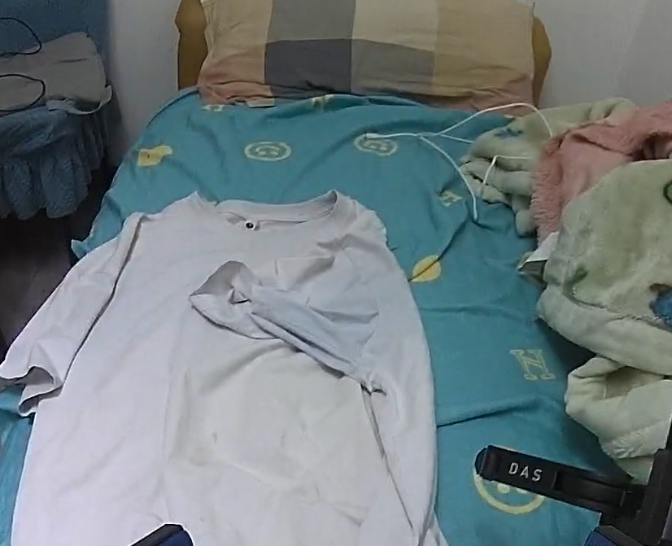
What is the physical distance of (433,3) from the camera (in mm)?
1211

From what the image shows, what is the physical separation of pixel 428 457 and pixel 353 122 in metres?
0.73

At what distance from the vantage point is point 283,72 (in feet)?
3.77

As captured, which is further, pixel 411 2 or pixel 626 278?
pixel 411 2

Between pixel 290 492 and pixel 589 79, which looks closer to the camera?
pixel 290 492

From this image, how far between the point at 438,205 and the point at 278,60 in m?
0.51

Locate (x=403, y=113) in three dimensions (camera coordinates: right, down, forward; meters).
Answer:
(0.121, -0.305, 1.124)

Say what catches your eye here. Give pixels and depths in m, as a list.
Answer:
- checked pillow [359,35]: 1.176 m
- teal bed sheet [491,325]: 0.708 m
- pale T-shirt [239,407]: 0.553 m

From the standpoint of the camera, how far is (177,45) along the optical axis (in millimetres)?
1295

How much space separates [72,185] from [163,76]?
0.42 m

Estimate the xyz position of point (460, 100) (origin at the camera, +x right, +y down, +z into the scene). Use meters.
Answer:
(0.248, -0.362, 1.206)

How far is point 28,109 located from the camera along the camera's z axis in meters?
1.07

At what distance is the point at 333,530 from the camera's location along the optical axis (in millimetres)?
456

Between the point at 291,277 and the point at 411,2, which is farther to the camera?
the point at 411,2

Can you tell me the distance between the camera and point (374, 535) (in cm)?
42.3

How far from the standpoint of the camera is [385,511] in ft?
1.47

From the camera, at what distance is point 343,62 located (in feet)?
3.82

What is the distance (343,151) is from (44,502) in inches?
28.92
